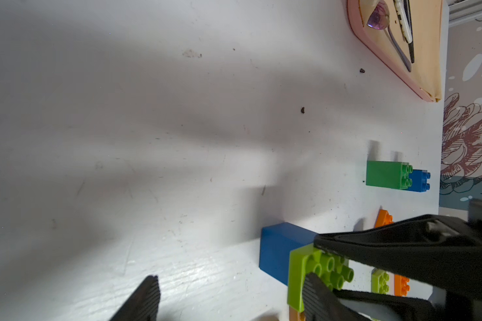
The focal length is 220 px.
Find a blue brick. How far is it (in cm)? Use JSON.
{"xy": [279, 249], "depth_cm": 16.3}
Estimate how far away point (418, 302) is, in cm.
14.1
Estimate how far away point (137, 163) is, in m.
0.12
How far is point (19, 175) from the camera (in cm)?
9.0
